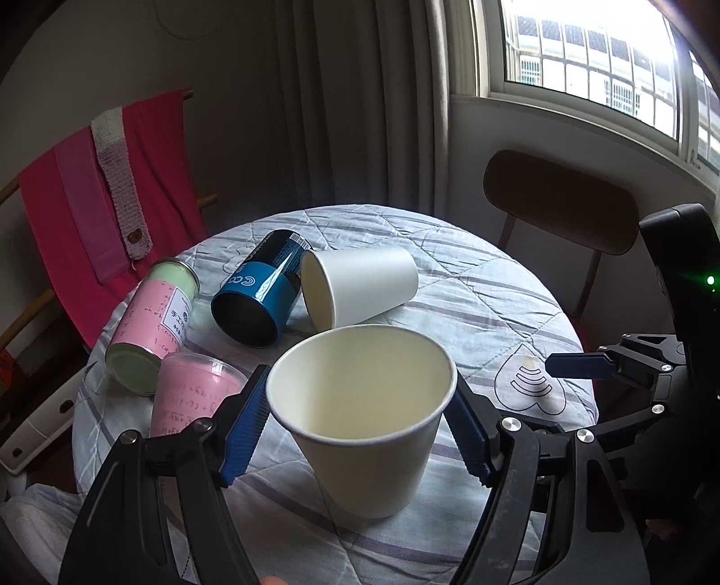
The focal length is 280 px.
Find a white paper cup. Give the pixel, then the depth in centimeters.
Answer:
(365, 419), 12.4 centimeters
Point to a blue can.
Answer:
(261, 292)
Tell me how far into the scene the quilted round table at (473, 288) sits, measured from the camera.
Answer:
~26.9 centimeters.
